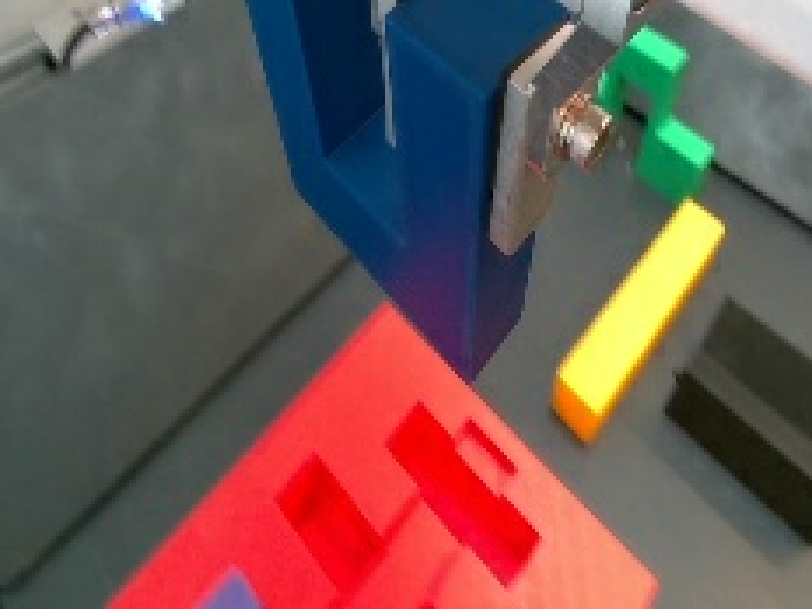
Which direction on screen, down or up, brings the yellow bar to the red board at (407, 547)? down
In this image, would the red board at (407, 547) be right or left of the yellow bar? left
